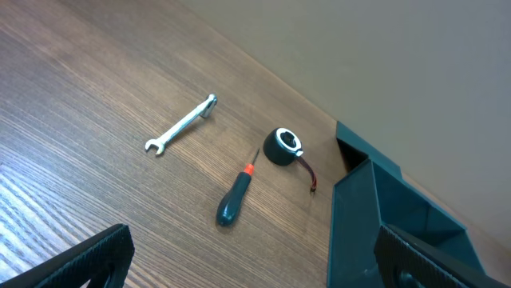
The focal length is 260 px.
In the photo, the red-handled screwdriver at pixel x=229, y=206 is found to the left of the gripper.
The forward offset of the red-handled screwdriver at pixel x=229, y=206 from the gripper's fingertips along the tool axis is 0.144 meters.
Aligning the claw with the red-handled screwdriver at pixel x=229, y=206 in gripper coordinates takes 0.027 meters to the left and 0.105 meters down.
